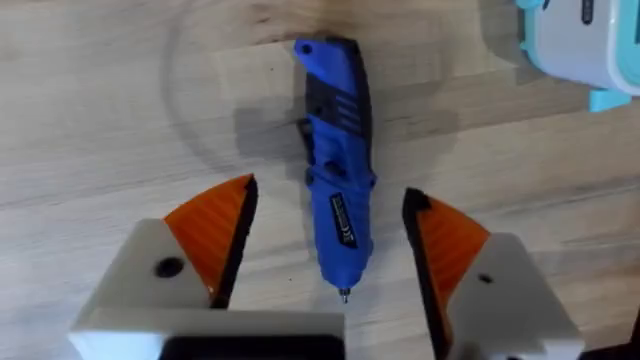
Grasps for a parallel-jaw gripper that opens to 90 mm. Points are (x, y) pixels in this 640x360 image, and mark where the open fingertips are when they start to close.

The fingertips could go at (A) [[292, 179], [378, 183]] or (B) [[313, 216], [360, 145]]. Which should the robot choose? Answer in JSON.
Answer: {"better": "A", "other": "too_narrow"}

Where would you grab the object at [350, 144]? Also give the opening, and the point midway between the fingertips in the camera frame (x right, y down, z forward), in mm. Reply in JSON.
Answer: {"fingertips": [[291, 189], [383, 178]], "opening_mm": 76, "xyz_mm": [11, 8, 299]}

